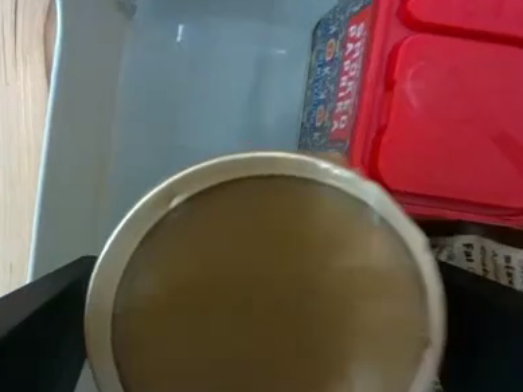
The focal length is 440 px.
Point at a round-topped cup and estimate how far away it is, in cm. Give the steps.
Pixel: (264, 301)
Edges: (88, 292), (444, 292)
Apparent size = 444 − 88 = 356 px
Physical size ≈ 6.2 cm
Depth = focal length × physical size ÷ apparent size = 440 × 6.2 ÷ 356 = 7.7 cm
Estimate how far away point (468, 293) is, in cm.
8.3
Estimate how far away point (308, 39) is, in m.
0.17
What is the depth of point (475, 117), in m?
0.09
